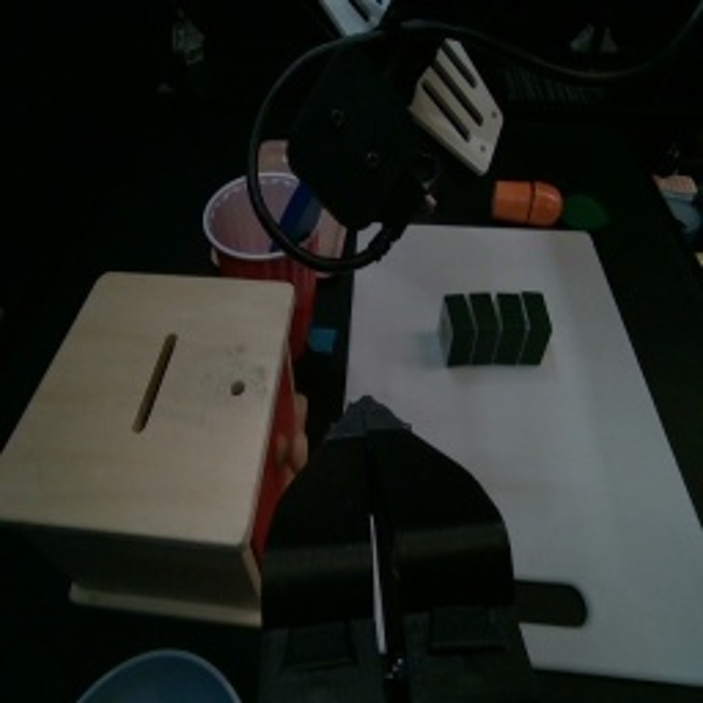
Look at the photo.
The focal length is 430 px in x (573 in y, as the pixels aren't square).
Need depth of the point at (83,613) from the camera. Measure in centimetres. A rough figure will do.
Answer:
30
